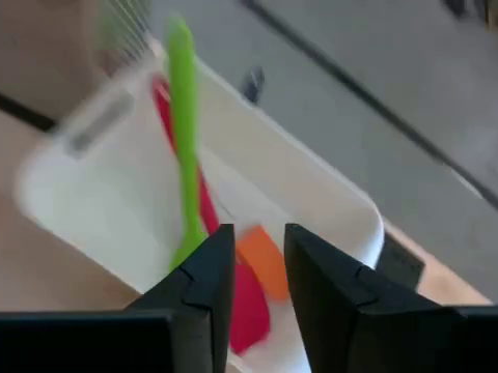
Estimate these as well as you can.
Report fingertip-to-white plastic tub at pixel (320, 202) range.
A) 39.6 centimetres B) 24.3 centimetres C) 9.2 centimetres D) 14.9 centimetres
Answer:
D
